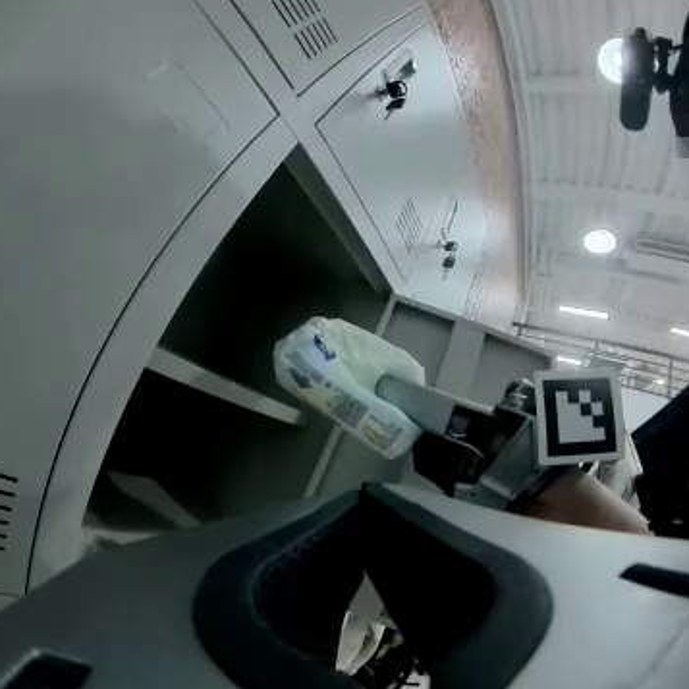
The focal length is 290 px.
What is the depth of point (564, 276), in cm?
484.6
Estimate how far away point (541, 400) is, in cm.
17.6
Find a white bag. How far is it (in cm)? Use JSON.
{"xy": [330, 363], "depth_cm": 24.0}
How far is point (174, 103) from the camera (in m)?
0.14
